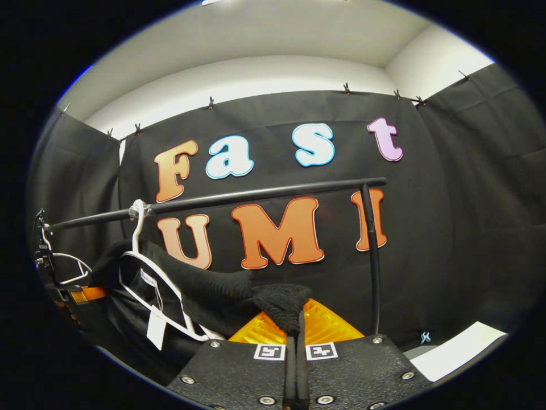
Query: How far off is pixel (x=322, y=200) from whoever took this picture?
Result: 78.0 cm from the camera.
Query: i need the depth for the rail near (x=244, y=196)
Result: Roughly 27.6 cm.
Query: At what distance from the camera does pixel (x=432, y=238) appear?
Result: 70.8 cm from the camera.
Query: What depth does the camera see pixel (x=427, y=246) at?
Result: The depth is 70.8 cm.
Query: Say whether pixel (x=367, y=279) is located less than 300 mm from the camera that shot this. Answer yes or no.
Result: no
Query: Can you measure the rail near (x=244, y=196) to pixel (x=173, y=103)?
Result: About 126.8 cm.
